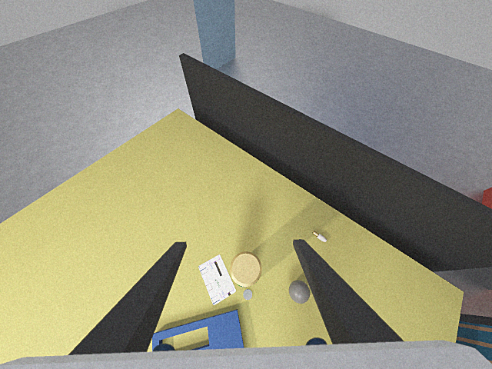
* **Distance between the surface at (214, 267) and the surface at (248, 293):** 9.3 cm
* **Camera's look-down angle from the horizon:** 60°
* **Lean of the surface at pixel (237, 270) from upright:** 90°
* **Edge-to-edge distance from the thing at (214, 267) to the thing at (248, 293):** 1.7 cm
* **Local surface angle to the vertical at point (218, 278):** 90°
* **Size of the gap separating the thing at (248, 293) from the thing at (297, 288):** 7.7 cm
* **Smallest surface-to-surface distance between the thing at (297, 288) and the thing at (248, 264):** 7.1 cm
